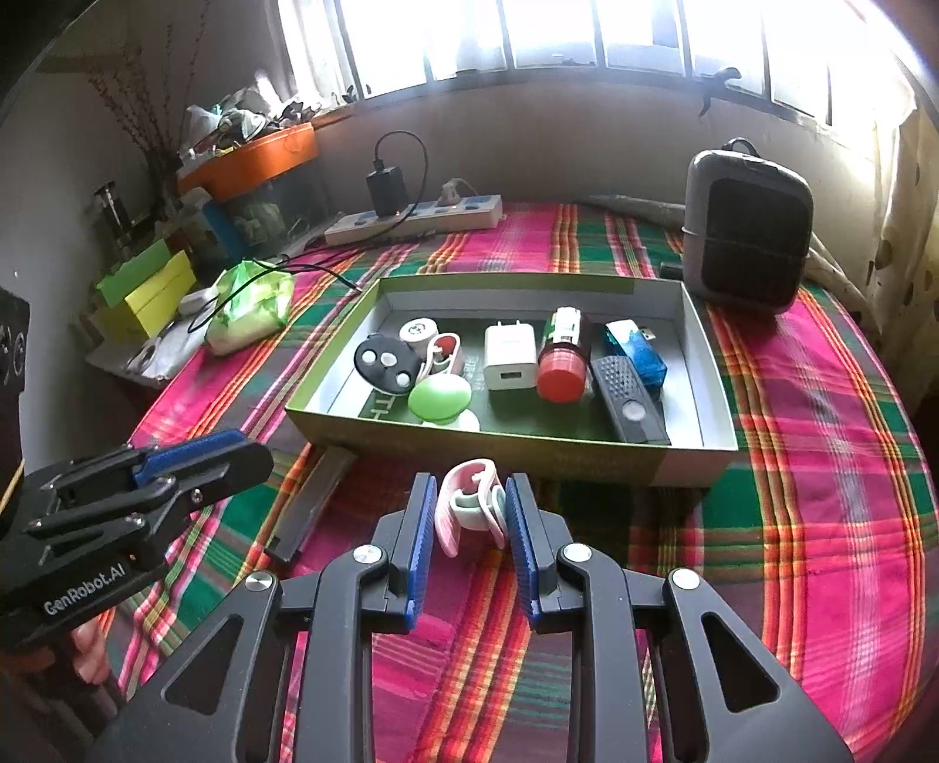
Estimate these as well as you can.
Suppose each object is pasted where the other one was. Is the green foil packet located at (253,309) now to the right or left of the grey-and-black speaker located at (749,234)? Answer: Right.
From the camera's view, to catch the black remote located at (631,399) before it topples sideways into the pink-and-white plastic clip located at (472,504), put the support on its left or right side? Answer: Left.
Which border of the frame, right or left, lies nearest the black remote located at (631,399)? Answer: Right.
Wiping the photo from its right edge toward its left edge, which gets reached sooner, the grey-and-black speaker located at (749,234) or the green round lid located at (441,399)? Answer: The grey-and-black speaker.
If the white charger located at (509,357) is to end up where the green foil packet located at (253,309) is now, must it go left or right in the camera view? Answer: Left.
